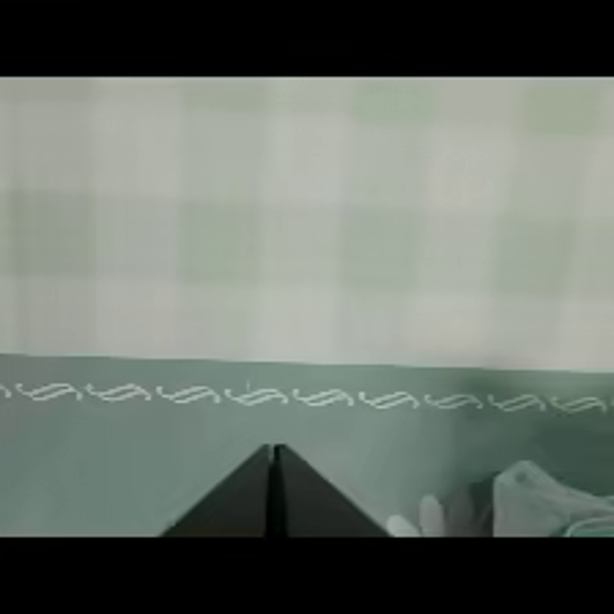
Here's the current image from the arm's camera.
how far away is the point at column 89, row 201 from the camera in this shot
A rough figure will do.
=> 30 centimeters
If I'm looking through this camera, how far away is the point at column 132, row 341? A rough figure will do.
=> 32 centimeters
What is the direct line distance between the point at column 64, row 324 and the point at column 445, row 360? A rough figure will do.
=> 20 centimeters
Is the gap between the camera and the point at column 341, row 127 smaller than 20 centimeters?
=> no
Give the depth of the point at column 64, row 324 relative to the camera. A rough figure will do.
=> 32 centimeters
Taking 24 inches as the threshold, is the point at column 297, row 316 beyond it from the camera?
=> no
